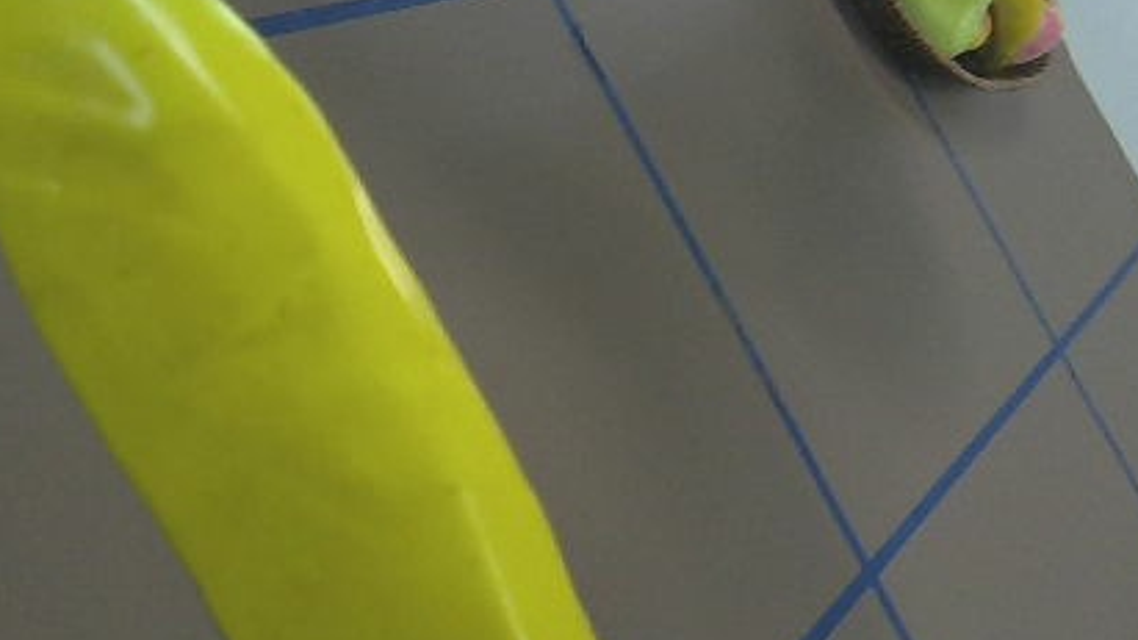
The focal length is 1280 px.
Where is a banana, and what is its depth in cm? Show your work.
Position in the image: (231, 308)
Edge pixels: (150, 503), (456, 353)
Size in pixels = sqrt((456 - 150)^2 + (503 - 353)^2) = 341 px
Real size: about 4.0 cm
Distance from the camera = focal length * real size / size in pixels = 1280 * 4.0 / 341 = 15.0 cm
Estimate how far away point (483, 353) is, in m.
0.61
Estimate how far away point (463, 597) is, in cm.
14.0
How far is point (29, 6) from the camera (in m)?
0.15
